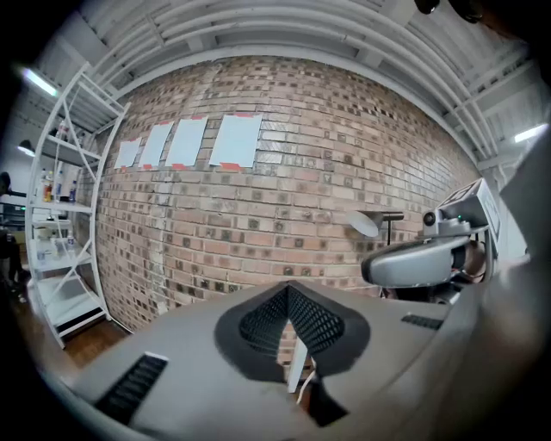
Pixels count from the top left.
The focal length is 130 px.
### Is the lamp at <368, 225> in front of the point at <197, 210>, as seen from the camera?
yep

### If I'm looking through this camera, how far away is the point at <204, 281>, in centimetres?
approx. 50.7cm

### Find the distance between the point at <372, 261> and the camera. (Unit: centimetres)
approx. 8.5cm

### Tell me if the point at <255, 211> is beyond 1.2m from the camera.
nope

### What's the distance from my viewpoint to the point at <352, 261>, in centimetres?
approx. 55.7cm

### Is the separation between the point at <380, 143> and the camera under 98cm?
yep

